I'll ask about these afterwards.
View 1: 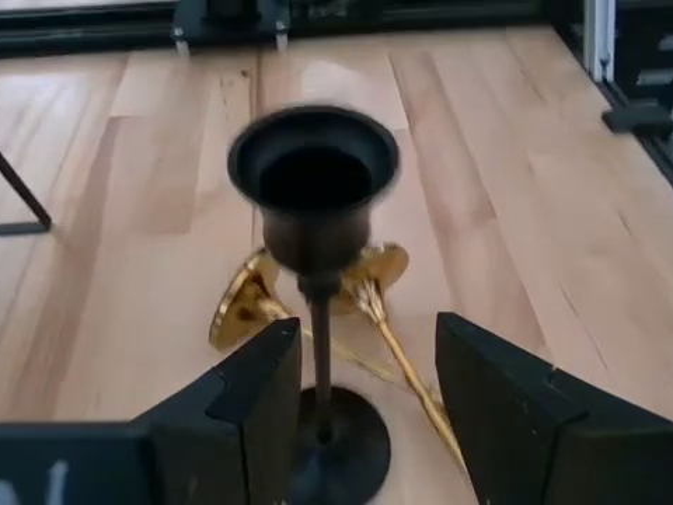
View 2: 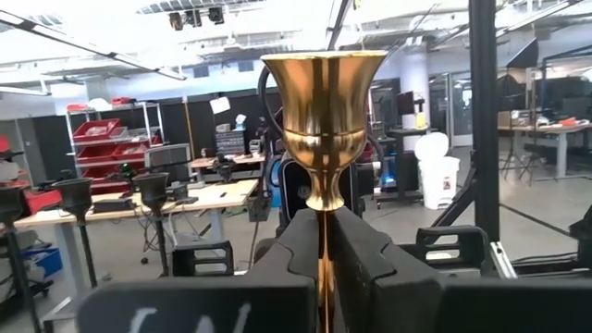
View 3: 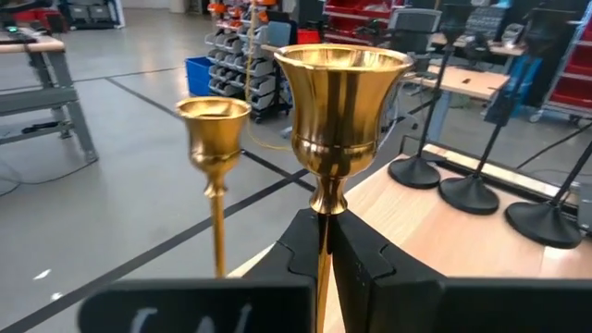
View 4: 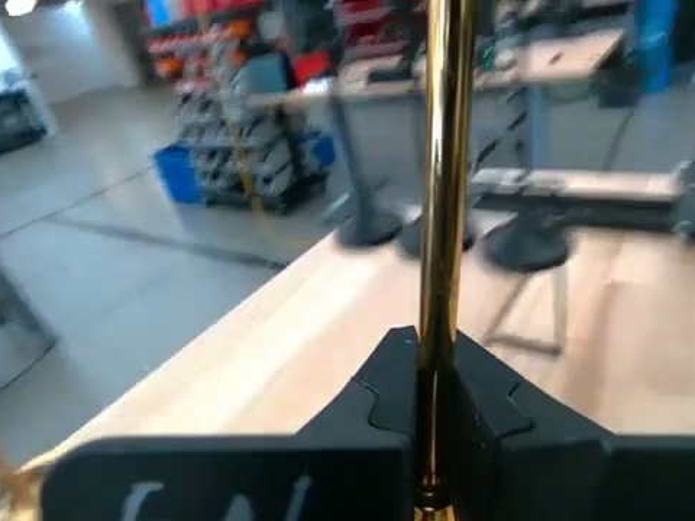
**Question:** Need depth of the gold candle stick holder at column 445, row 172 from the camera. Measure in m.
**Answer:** About 0.072 m.

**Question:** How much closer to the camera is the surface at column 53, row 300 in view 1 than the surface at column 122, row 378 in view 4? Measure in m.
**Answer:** 1.681 m.

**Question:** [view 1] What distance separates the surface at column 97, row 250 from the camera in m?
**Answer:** About 0.323 m.

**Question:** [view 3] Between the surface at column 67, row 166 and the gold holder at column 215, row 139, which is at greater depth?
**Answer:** The surface at column 67, row 166.

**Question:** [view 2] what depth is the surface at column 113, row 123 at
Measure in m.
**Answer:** About 4.324 m.

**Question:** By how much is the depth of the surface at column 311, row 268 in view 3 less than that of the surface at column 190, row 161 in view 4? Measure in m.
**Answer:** 3.296 m.

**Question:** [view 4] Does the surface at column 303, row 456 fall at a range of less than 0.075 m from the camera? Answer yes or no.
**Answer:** Yes.

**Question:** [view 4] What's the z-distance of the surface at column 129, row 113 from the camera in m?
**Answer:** About 5.895 m.

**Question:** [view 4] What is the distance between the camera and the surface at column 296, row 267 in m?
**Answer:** About 0.408 m.

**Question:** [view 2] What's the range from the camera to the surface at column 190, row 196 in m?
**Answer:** About 2.073 m.

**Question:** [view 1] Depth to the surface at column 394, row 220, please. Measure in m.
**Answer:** About 0.339 m.

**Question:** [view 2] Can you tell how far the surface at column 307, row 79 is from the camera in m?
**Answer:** About 0.079 m.

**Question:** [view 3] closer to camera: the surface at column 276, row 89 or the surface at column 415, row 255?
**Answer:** The surface at column 415, row 255.

